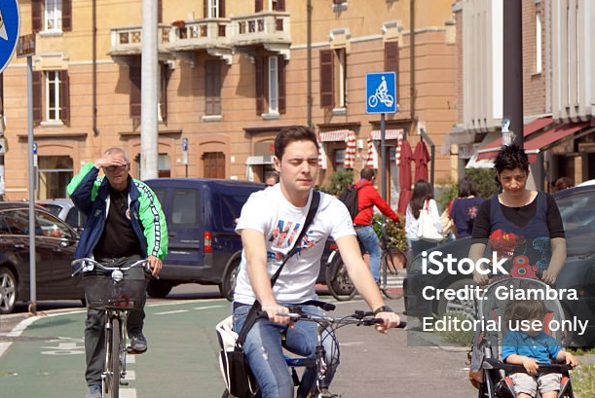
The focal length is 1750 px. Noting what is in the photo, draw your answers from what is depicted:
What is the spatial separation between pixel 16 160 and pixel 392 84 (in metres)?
42.2

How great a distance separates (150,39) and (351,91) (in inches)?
493

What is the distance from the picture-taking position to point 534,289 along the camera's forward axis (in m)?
10.1

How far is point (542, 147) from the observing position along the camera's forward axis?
36082 mm

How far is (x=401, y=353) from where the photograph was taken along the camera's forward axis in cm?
1831

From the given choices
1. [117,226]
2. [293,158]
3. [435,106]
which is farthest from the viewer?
[435,106]

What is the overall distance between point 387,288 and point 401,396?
1542cm

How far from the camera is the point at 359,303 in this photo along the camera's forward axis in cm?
2750

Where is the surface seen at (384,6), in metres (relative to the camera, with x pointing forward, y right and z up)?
(54.43, 2.70, 6.00)

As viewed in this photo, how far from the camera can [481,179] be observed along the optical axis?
125ft

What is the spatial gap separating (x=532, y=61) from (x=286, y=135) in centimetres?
3269

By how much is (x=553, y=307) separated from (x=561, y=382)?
1.71ft

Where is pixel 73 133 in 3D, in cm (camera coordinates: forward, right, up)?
(6548, -837, 244)

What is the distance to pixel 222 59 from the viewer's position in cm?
6122

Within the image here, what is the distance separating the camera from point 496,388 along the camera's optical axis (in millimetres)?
9808

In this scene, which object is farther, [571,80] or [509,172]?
[571,80]

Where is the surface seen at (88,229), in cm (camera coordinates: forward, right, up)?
(1273, -152, -22)

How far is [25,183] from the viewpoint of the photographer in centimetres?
6544

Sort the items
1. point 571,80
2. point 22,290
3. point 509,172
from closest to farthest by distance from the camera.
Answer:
point 509,172 → point 22,290 → point 571,80

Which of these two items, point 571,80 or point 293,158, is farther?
point 571,80

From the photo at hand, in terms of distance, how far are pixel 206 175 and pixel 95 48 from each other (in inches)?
290

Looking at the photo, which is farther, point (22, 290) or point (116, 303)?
point (22, 290)

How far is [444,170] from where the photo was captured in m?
52.2
